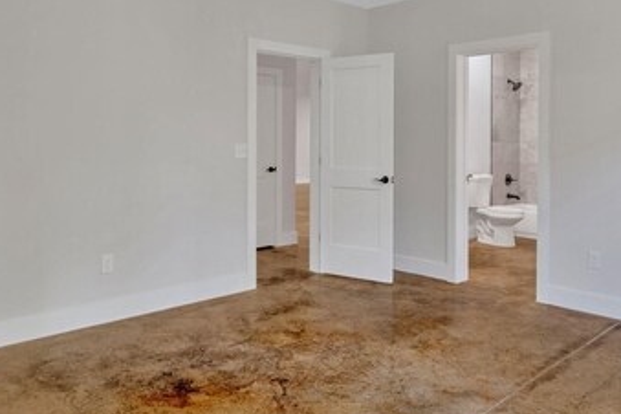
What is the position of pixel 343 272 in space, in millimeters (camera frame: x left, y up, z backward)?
(-327, -585, -5141)

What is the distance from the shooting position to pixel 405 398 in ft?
9.04

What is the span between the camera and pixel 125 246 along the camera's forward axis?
160 inches

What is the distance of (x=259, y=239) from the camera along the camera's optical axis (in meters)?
6.48

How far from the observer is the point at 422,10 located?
485 cm

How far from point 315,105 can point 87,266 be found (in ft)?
8.09

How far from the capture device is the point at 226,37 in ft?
14.4

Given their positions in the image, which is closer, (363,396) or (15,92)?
(363,396)

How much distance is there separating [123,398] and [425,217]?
120 inches

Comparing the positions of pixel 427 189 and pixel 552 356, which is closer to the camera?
pixel 552 356

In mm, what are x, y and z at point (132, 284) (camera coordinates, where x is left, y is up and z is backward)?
(1260, -539, -4134)

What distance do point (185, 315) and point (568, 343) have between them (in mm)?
2620

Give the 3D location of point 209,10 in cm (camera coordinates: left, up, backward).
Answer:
(79, 158, -428)

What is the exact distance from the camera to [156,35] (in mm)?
4042

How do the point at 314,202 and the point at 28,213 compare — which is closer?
the point at 28,213

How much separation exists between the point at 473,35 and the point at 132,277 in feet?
11.0

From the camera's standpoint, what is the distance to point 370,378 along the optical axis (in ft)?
9.83

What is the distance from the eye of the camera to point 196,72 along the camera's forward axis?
4266 millimetres

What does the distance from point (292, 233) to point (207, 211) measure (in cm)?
242

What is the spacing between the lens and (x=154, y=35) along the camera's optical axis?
4032 millimetres

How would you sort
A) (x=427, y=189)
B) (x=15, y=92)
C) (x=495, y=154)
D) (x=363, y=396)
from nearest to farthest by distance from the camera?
1. (x=363, y=396)
2. (x=15, y=92)
3. (x=427, y=189)
4. (x=495, y=154)

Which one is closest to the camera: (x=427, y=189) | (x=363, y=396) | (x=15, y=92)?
(x=363, y=396)

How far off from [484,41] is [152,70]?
2676mm
